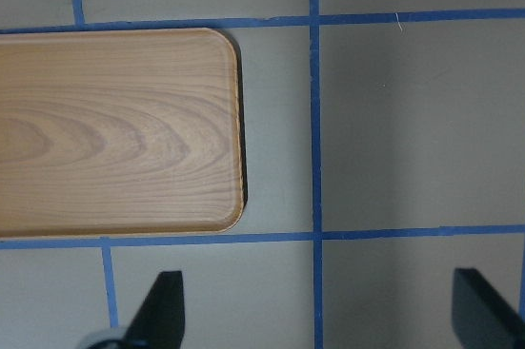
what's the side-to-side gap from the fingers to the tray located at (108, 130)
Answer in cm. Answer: Around 19.9 cm to the left.
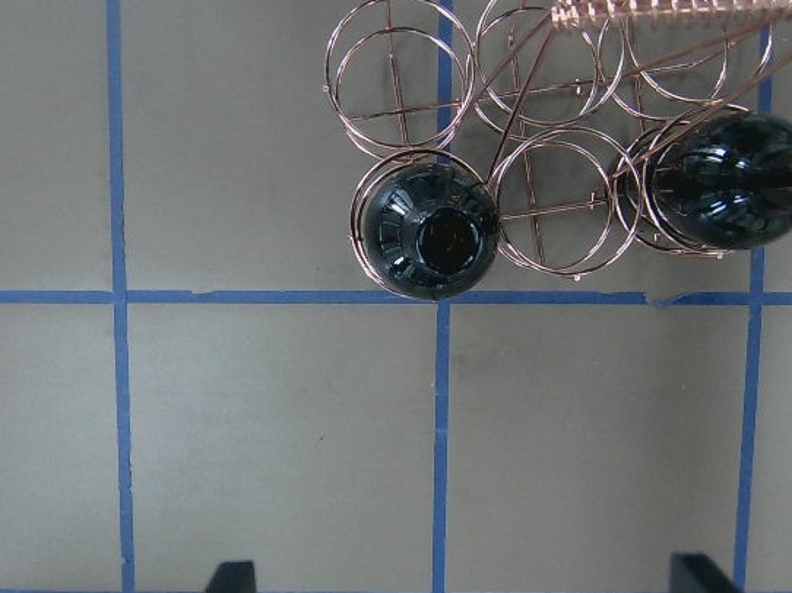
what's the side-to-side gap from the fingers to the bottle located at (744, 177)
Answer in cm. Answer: Around 14.9 cm to the right.
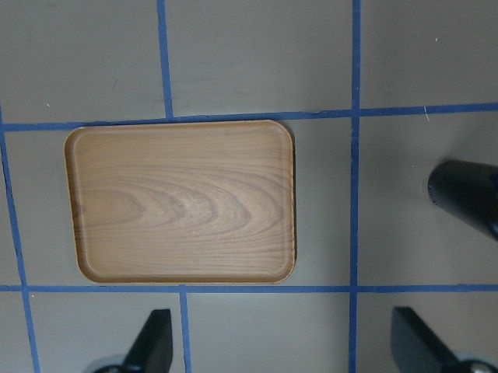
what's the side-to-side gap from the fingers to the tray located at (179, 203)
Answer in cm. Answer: Around 11.1 cm to the left.
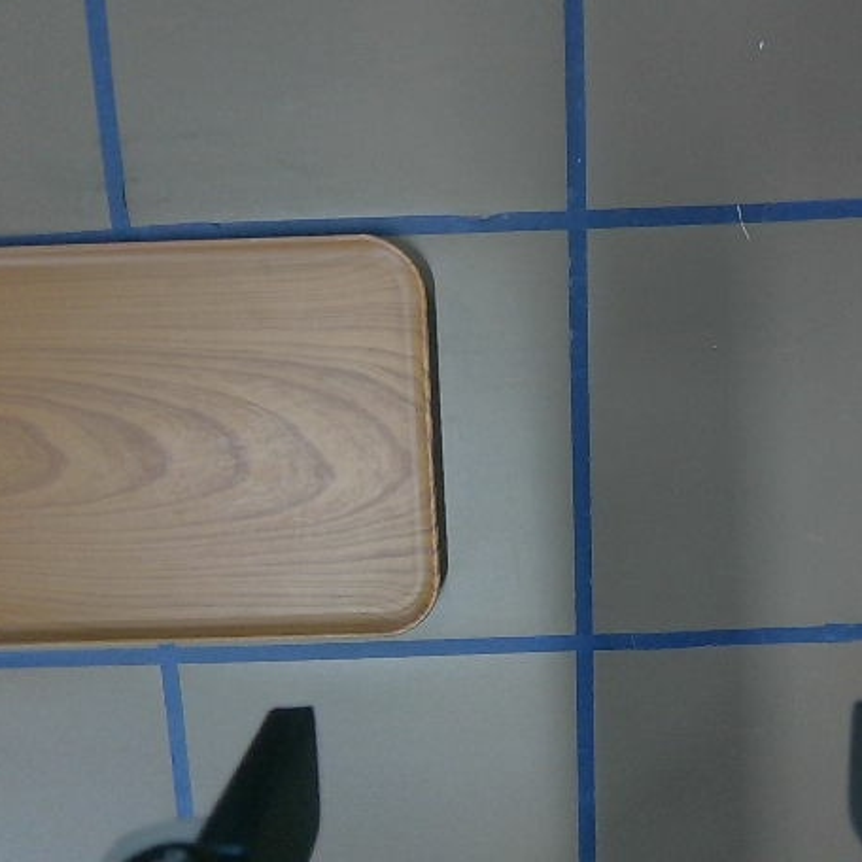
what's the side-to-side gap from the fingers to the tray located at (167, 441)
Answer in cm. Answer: Around 20.2 cm to the left.
